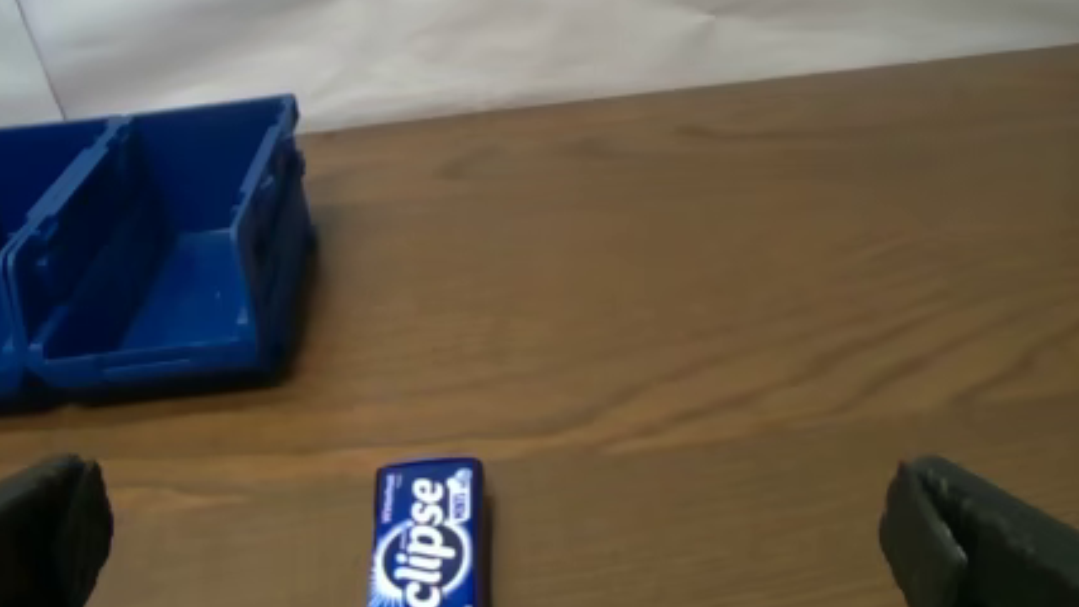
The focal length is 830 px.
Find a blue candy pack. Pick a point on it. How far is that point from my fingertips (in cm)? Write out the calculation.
Where the fingertips would meet: pixel (511, 457), depth ≈ 9.9 cm
Blue candy pack: pixel (430, 527), depth ≈ 27.2 cm
Forward = object depth − fingertip depth = 27.2 − 9.9 = 17.3 cm
Right of the fingertips ≈ -2.6 cm
Down from the fingertips ≈ 7.6 cm
Distance = √(forward² + right² + down²) = √(17.3² + (-2.6)² + 7.6²) = 19.1 cm
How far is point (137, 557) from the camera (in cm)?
30.2
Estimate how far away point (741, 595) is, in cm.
26.7
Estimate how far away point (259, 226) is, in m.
0.370
